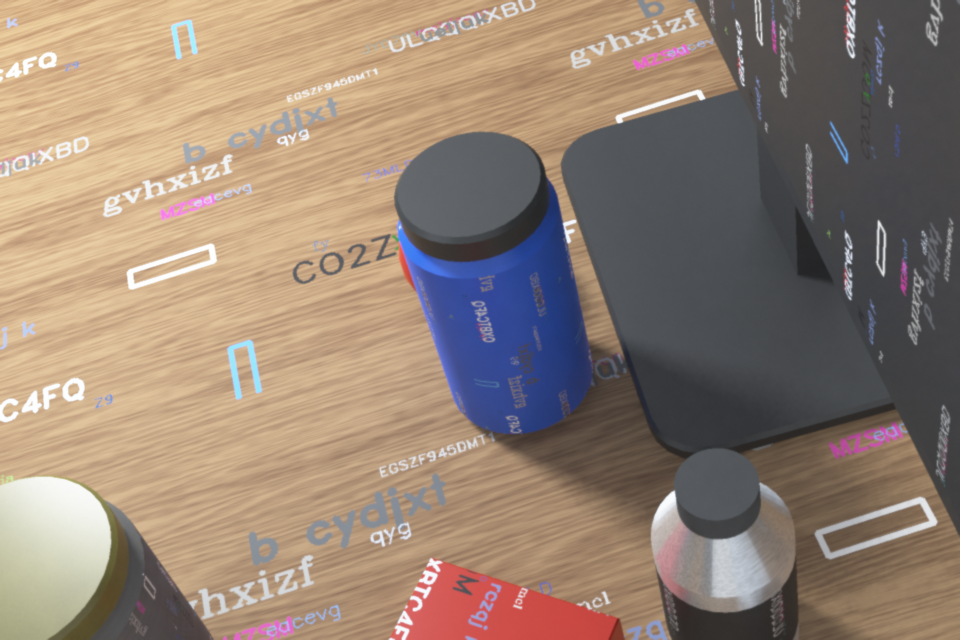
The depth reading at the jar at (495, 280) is 593 millimetres.
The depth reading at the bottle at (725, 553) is 518 millimetres.
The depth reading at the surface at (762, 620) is 542 millimetres.
